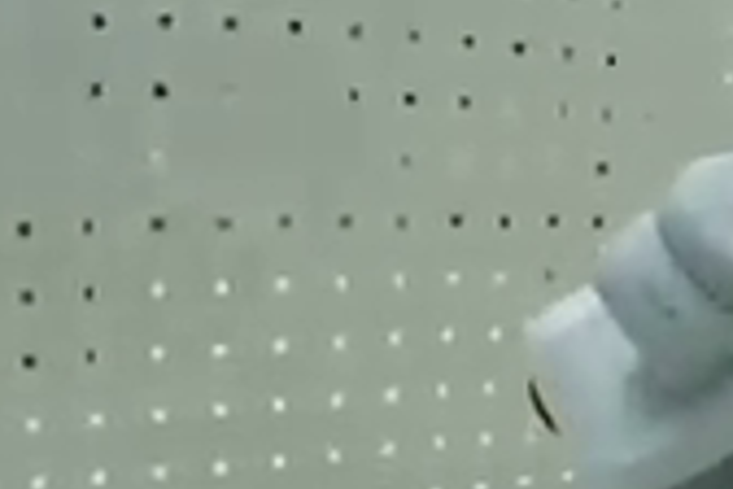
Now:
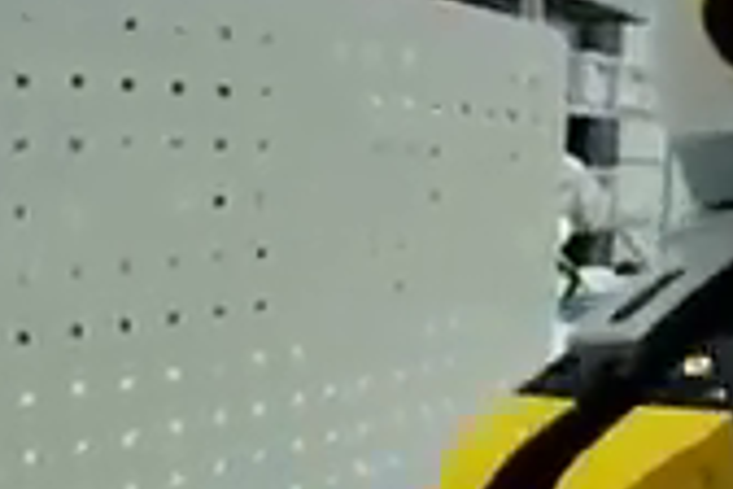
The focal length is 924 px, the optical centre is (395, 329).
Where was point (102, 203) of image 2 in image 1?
[496, 43]
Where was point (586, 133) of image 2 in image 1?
out of view
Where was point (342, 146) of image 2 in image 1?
out of view
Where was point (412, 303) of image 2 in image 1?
out of view
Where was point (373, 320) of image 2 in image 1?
out of view
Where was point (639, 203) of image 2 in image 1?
out of view
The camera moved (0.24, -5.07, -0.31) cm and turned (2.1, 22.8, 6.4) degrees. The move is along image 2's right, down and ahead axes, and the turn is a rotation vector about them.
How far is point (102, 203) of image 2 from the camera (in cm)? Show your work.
In image 1: (496, 43)
Lens distortion: too large to triangulate
Depth by eye ≈ 37.4 cm
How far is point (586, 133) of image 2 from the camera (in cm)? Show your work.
In image 1: out of view, so can't triangulate
Depth by eye ≈ 471.1 cm
